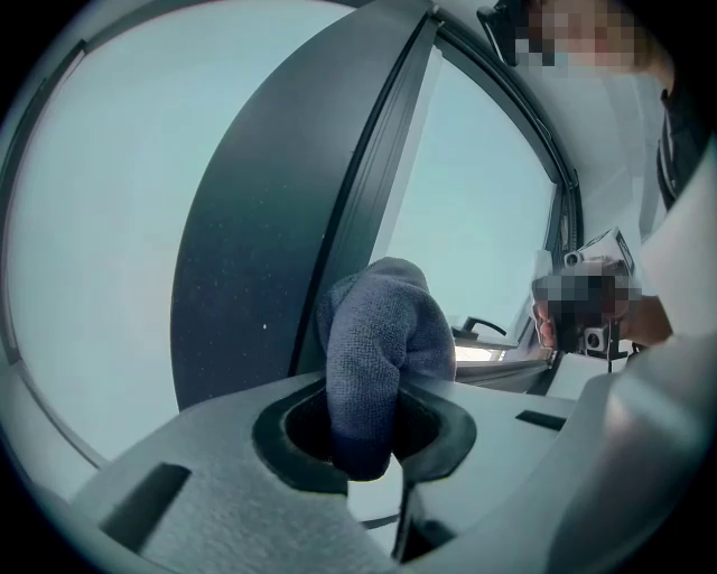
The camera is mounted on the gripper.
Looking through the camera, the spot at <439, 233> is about 0.35 metres away.
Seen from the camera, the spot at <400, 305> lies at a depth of 0.09 metres.
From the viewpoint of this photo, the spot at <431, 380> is 0.07 metres away.
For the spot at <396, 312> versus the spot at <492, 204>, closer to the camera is the spot at <396, 312>.
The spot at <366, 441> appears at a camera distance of 0.07 metres.
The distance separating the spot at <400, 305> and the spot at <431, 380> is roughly 0.04 metres.
